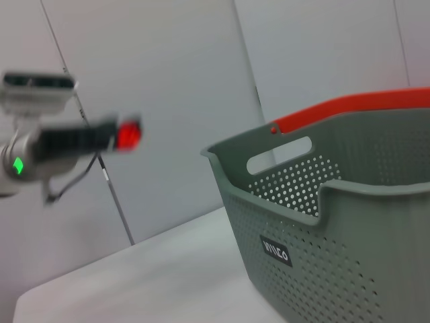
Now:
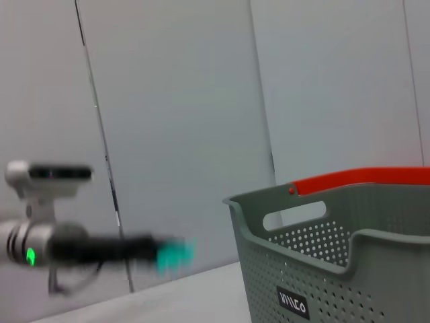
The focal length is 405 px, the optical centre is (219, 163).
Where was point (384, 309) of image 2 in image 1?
[360, 259]
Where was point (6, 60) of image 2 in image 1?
out of view
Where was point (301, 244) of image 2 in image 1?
[288, 183]
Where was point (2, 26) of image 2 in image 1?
out of view
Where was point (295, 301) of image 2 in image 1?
[278, 249]
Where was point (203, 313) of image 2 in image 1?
[200, 259]
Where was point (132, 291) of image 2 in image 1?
[132, 243]
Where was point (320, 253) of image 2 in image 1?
[309, 189]
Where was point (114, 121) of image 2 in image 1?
[84, 76]
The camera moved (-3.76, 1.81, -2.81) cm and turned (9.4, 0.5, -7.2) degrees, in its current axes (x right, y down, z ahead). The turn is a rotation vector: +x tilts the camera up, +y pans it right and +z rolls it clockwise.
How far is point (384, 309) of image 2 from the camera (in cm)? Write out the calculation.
Match in image 1: (360, 259)
Lens distortion: small
Corrected for the turn = (360, 259) rotated by (-9.4, -0.5, 7.2) degrees = (346, 350)
Parallax in y = 350 - 309 = 41 px
Pixels from centre = 350 - 163 = 187 px
Depth = (focal length · move down - pixels from centre · move ahead) / parallax = (405 · 1.81 - 187 · (-2.81)) / 41 = (733.05 - (-525.47)) / 41 = 1258.52 / 41 = 30.7 cm
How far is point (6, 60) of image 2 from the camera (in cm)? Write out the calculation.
Match in image 1: out of view, so can't triangulate
Depth by eye ≈ 76.9 cm
